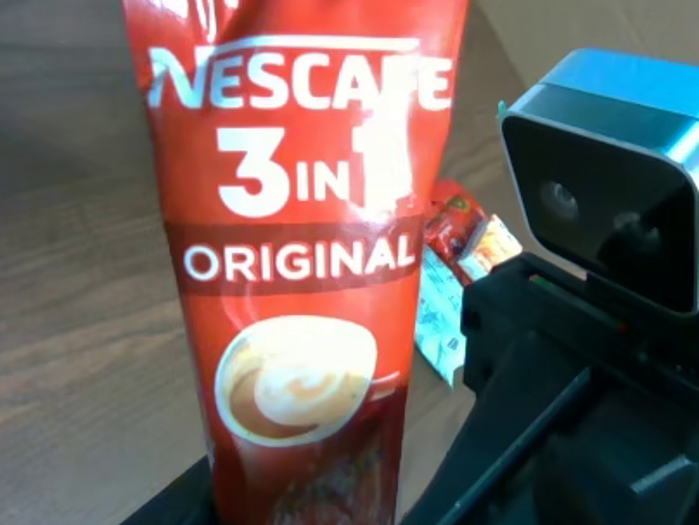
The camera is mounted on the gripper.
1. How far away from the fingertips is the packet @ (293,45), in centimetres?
6.9cm in a straight line.
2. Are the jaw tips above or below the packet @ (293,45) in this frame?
In the frame, the jaw tips are below the packet @ (293,45).
